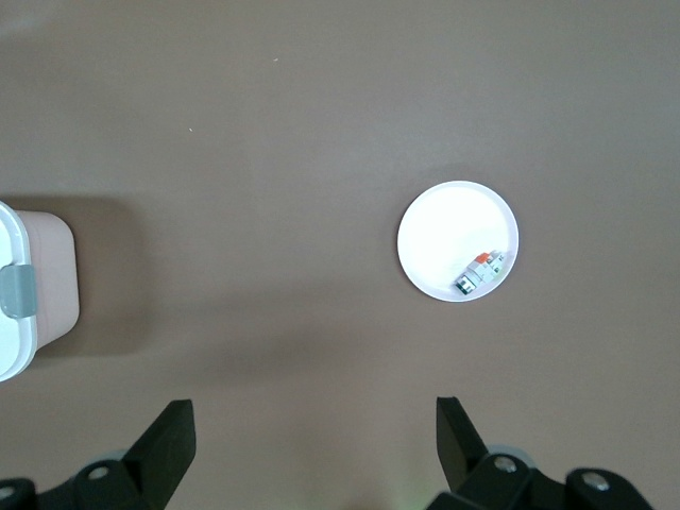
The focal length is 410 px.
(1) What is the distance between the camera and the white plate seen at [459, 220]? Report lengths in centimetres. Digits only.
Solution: 63.2
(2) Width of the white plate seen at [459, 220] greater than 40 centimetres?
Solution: No
